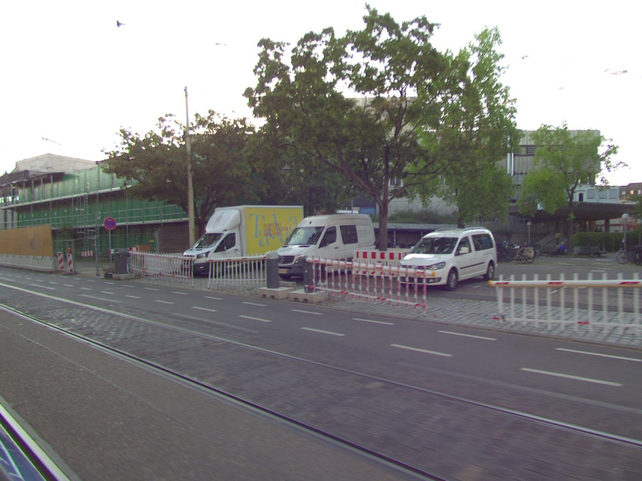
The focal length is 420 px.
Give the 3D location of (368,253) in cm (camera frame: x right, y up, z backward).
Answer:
(183, -51, -1601)

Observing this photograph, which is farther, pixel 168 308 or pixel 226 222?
pixel 226 222

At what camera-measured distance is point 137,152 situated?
942 inches

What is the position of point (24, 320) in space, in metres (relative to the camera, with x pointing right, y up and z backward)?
(-6.03, -1.59, -8.77)

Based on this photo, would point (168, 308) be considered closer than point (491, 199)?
Yes

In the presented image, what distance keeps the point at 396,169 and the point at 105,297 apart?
37.7ft

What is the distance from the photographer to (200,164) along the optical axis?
24713 millimetres

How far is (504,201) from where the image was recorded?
27354 millimetres

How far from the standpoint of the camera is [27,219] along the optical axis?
5016 centimetres

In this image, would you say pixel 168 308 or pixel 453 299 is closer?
pixel 168 308

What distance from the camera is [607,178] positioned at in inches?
1344

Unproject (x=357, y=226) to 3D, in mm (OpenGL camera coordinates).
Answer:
(1639, 609, -18373)

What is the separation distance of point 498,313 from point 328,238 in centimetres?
901

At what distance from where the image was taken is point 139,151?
22344mm

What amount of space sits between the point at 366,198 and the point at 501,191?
13.7 m

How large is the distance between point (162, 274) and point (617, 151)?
111ft

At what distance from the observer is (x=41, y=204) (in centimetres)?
4771

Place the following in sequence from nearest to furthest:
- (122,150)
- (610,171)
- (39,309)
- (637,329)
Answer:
(637,329) < (39,309) < (122,150) < (610,171)

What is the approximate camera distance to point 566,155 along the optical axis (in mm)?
33146

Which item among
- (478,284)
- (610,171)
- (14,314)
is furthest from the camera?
(610,171)

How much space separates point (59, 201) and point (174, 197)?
25646 millimetres

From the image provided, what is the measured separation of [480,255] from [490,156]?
3.29 m

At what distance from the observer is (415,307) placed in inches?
365
